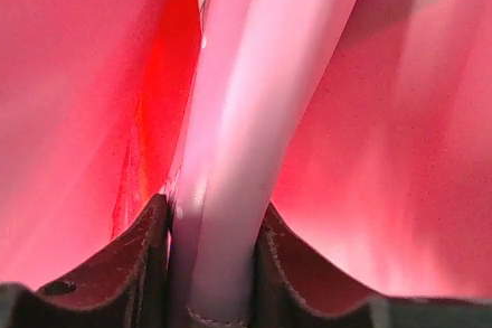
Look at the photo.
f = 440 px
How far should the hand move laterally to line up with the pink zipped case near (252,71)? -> right by 0.4 inches
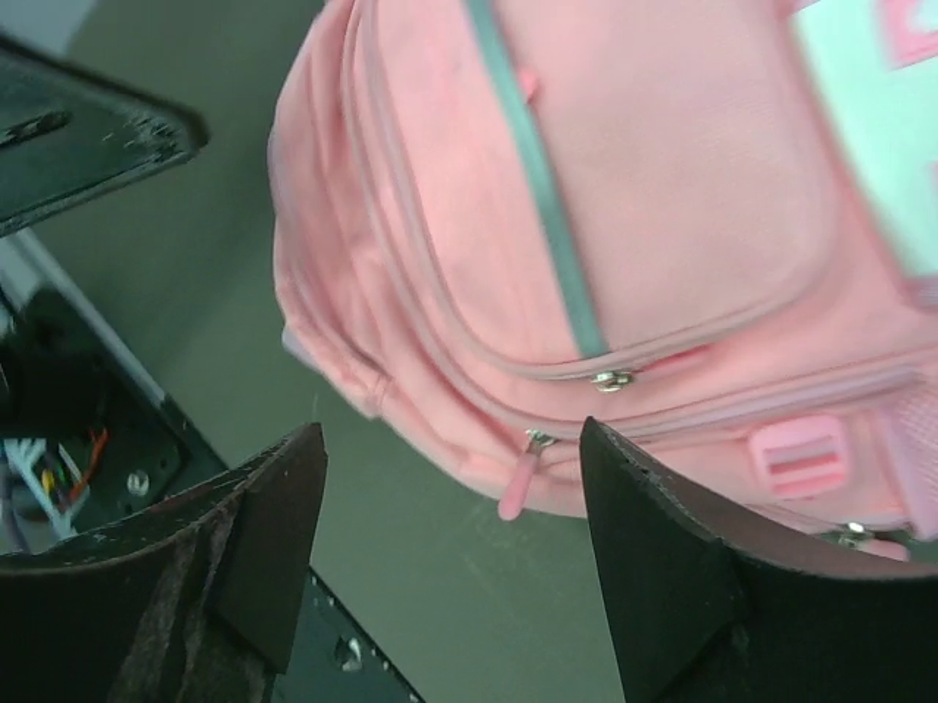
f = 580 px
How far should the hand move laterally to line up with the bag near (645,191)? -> right by 2.8 inches
